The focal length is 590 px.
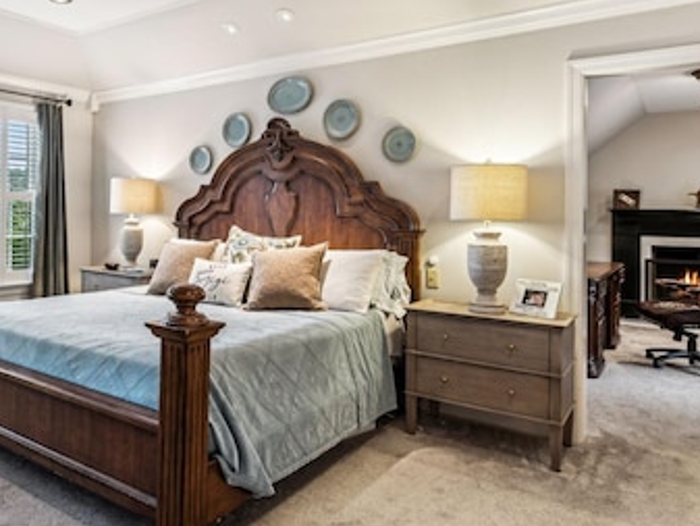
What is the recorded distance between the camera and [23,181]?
4.93 meters

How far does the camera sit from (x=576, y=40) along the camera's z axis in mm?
3605

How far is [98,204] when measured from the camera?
5.61 metres

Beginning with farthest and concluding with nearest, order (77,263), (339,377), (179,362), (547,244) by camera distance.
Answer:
1. (77,263)
2. (547,244)
3. (339,377)
4. (179,362)

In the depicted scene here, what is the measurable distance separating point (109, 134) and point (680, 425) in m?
5.02

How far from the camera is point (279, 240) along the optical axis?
4282 millimetres

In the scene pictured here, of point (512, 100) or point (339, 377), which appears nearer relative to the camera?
point (339, 377)

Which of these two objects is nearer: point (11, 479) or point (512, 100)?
point (11, 479)

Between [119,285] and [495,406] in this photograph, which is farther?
[119,285]

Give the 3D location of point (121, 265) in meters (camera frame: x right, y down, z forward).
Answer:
(-2.06, 0.02, 5.07)

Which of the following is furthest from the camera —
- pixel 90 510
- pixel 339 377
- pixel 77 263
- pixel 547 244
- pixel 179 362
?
pixel 77 263

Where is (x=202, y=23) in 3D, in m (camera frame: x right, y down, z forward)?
(-1.11, -1.81, 4.25)

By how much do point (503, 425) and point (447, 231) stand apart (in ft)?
3.95

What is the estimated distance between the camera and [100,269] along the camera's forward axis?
4.77 meters

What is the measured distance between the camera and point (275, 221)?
443 cm

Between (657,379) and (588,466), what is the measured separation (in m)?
2.28

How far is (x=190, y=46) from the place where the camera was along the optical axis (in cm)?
452

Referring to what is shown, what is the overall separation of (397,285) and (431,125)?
108cm

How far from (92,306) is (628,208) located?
665 centimetres

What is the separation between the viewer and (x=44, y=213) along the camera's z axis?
16.3 feet

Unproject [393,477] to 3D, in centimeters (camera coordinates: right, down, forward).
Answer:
(18, 104, 308)

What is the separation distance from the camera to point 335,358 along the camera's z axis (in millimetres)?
3094

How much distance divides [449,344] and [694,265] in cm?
545
